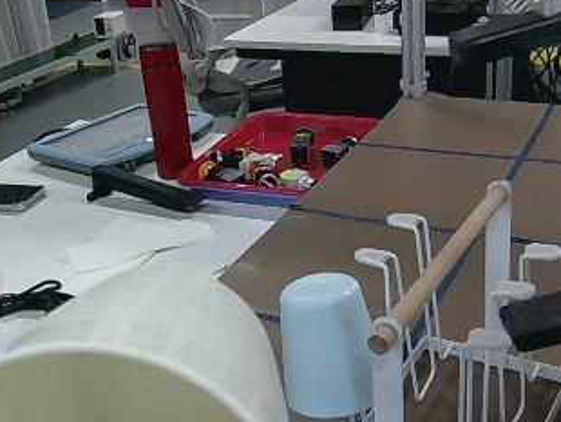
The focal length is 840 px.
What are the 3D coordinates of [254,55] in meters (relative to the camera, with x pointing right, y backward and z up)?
(-0.070, -2.210, 0.409)

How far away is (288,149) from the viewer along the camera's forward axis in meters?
1.440

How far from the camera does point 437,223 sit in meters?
1.015

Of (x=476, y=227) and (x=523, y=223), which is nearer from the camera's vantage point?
(x=476, y=227)

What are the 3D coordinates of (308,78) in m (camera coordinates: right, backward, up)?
(0.074, -2.243, 0.351)

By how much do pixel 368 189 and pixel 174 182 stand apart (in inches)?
15.24

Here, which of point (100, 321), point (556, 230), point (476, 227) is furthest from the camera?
point (556, 230)

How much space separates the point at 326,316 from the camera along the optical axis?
0.565 metres

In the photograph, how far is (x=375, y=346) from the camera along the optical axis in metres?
0.503

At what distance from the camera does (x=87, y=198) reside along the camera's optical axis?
1352 millimetres

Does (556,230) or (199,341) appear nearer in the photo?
(199,341)

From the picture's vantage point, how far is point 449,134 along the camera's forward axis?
1278mm

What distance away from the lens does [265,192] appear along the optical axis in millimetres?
1241

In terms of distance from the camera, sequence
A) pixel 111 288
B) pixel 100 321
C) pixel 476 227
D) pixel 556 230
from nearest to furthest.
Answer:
pixel 100 321
pixel 111 288
pixel 476 227
pixel 556 230

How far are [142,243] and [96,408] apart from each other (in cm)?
100.2

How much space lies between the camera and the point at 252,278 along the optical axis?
93.0cm

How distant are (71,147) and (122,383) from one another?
51.98 inches

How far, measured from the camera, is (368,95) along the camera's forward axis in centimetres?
214.9

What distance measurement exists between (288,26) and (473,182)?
4.211 ft

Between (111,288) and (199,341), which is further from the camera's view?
(111,288)

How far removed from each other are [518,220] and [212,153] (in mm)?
551

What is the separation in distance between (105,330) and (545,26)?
16.5 centimetres

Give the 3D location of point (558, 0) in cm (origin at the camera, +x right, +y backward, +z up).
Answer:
(7.9, -24.3, 6.0)
